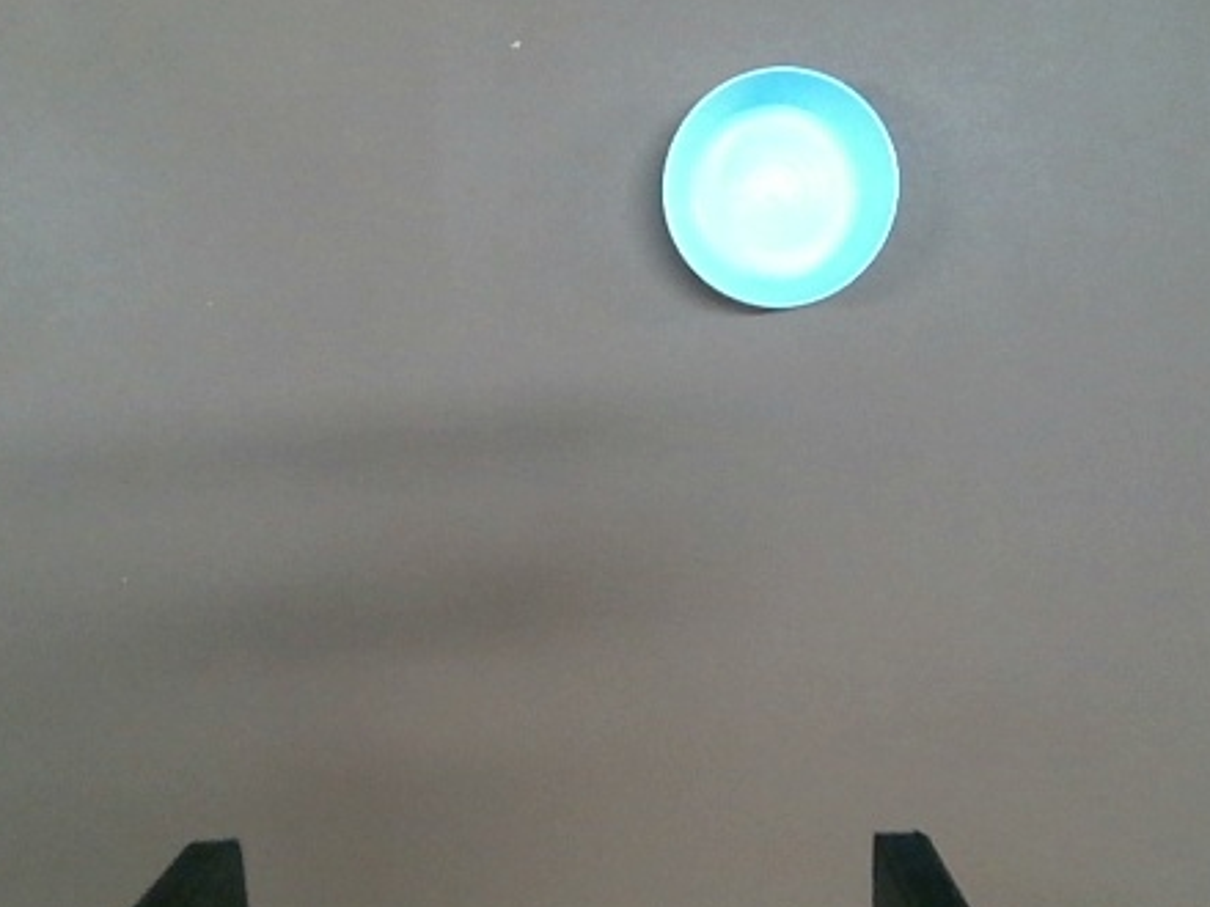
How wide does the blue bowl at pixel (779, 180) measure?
Probably around 12.3 centimeters.
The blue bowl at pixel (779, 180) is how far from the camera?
Maybe 58.1 centimeters.
